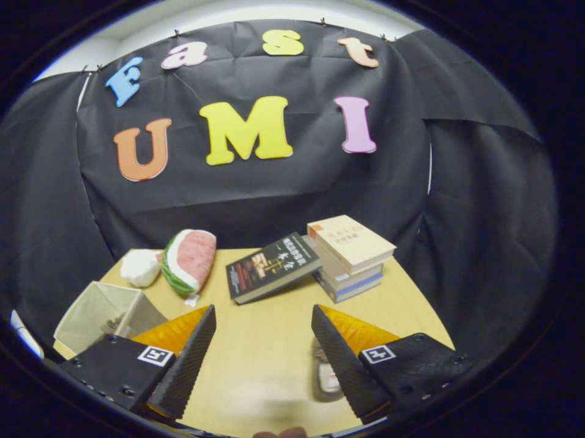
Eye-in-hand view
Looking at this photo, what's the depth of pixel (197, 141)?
682 mm

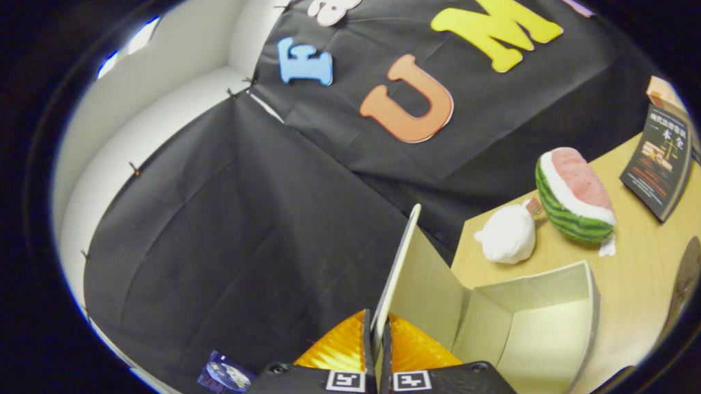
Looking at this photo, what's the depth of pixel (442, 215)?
903 mm

